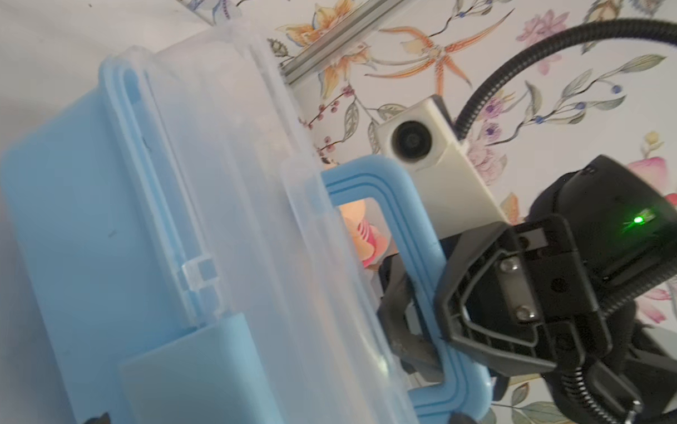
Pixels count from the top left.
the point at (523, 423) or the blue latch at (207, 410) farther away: the point at (523, 423)
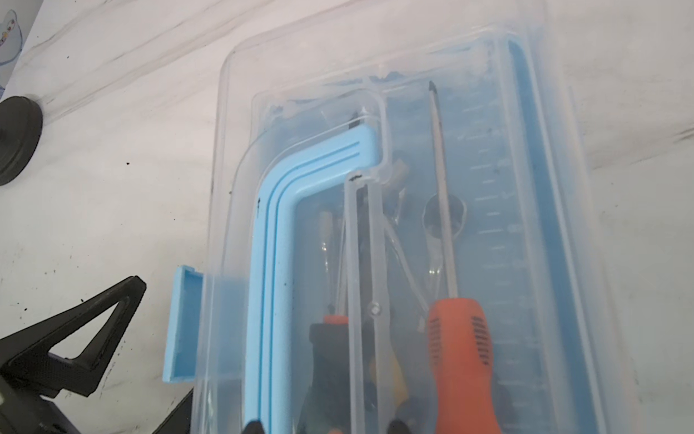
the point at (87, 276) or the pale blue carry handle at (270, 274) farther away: the point at (87, 276)
